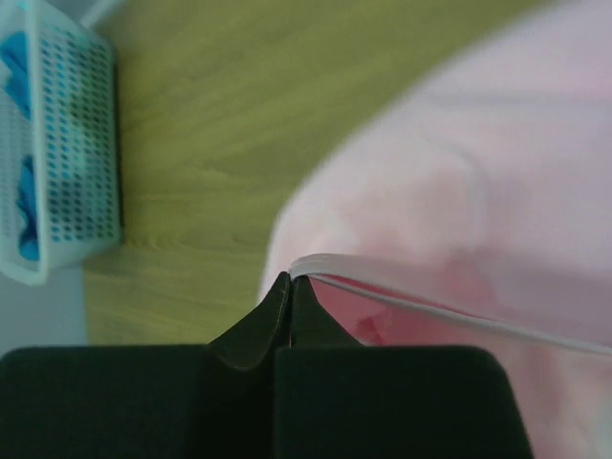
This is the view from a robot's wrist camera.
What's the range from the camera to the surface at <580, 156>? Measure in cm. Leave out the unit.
17.9

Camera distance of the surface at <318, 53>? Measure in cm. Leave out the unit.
28.1

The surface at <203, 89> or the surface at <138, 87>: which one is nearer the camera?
surface at <203, 89>

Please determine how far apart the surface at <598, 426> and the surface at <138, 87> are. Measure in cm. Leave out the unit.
53.0

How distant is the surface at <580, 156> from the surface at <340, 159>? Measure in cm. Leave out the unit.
14.0

